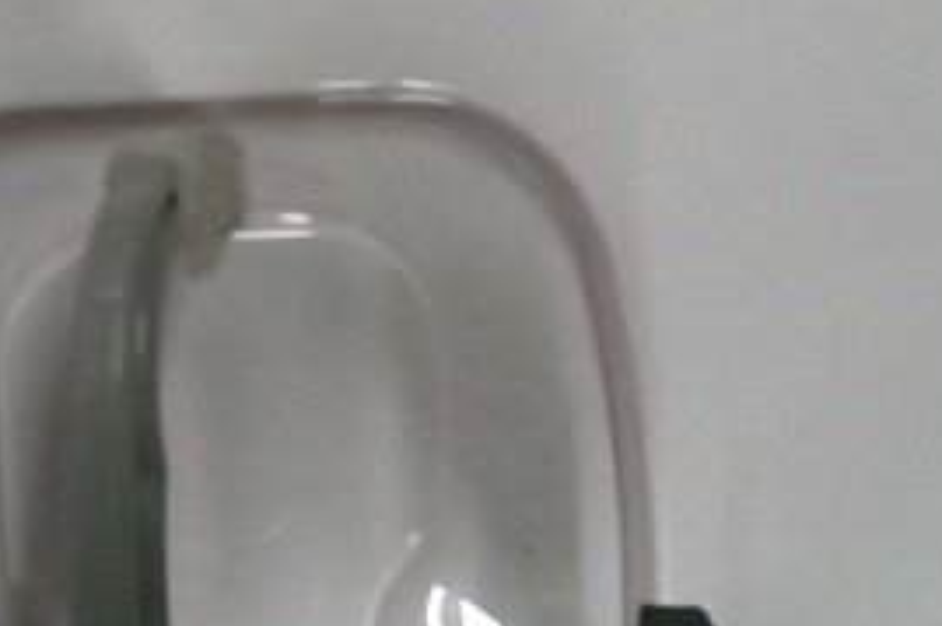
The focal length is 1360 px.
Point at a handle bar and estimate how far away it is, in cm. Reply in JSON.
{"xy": [120, 512], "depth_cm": 15.4}
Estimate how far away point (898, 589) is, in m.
0.179
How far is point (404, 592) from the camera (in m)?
0.164
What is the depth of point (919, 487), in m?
0.177
